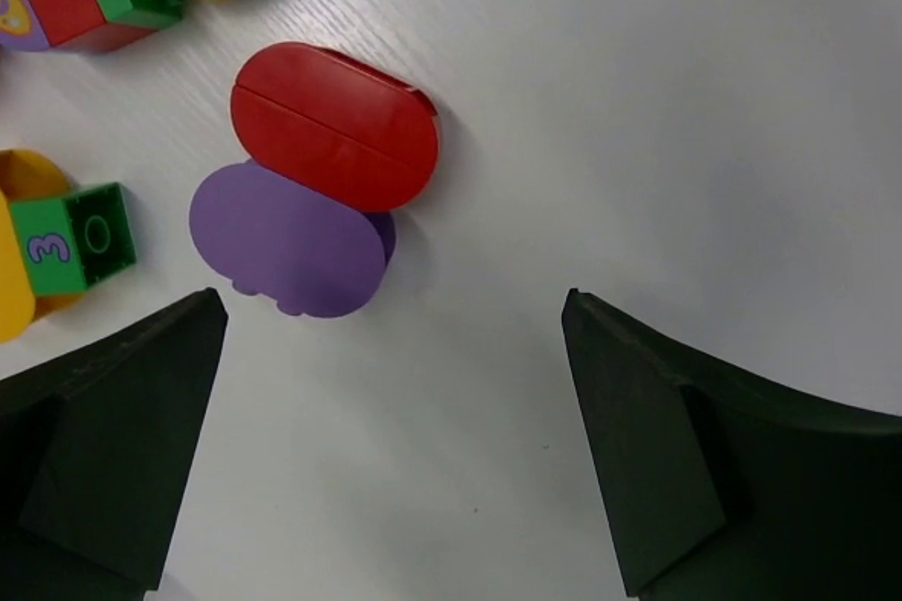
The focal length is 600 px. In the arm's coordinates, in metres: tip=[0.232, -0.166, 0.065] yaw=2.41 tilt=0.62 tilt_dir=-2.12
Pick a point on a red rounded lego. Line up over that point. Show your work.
Red rounded lego: pixel (324, 119)
Going straight down, the gripper lands at: (424, 239)
Offset right in the image ≈ -0.025 m
Offset up in the image ≈ 0.045 m
Image right, in the arm's axes = (cos(yaw), sin(yaw)) = (cos(2.41), sin(2.41)) = (-0.744, 0.668)
Image up, in the arm's axes = (-sin(yaw), cos(yaw)) = (-0.668, -0.744)
Move = offset right * image right + offset up * image up = -0.025 * (-0.744, 0.668) + 0.045 * (-0.668, -0.744) = (-0.011, -0.050) m
Target = tip + move = (0.232, -0.166) + (-0.011, -0.050) = (0.221, -0.216) m
Distance to move = sqrt((-0.011)^2 + (-0.050)^2) = 0.051 m
Already lined up (within 0.02 m)? 0.051 >= 0.02, so no
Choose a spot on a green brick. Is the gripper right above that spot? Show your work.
Green brick: pixel (72, 235)
Going straight down, the gripper lands at: (424, 239)
Offset right in the image ≈ -0.109 m
Offset up in the image ≈ 0.009 m
Image right, in the arm's axes = (cos(yaw), sin(yaw)) = (cos(2.41), sin(2.41)) = (-0.744, 0.668)
Image up, in the arm's axes = (-sin(yaw), cos(yaw)) = (-0.668, -0.744)
Move = offset right * image right + offset up * image up = -0.109 * (-0.744, 0.668) + 0.009 * (-0.668, -0.744) = (0.075, -0.080) m
Target = tip + move = (0.232, -0.166) + (0.075, -0.080) = (0.307, -0.246) m
Distance to move = sqrt(0.075^2 + (-0.080)^2) = 0.110 m
Lined up (within 0.02 m)? 0.110 >= 0.02, so no
